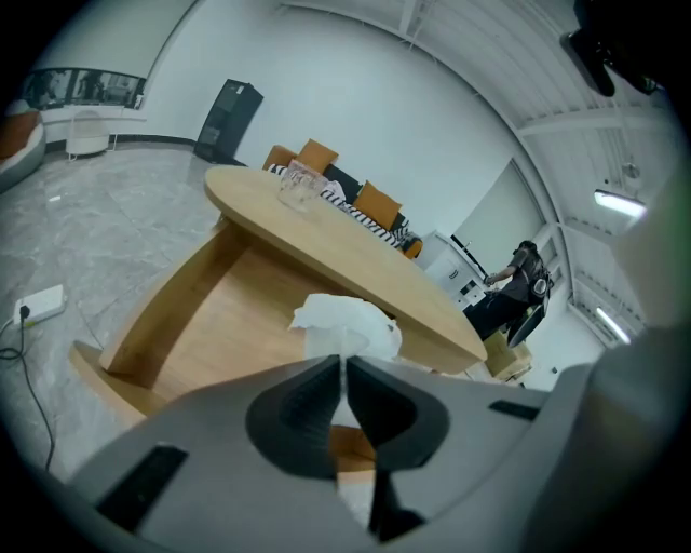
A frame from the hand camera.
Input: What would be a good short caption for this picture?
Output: Gripper at a wooden table in a bright room
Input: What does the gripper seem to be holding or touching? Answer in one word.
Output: Tissue
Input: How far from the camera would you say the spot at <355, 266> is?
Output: roughly 0.28 m
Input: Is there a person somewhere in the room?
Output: Yes, on the right side.
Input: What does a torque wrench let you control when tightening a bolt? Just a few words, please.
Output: How much twisting force is applied
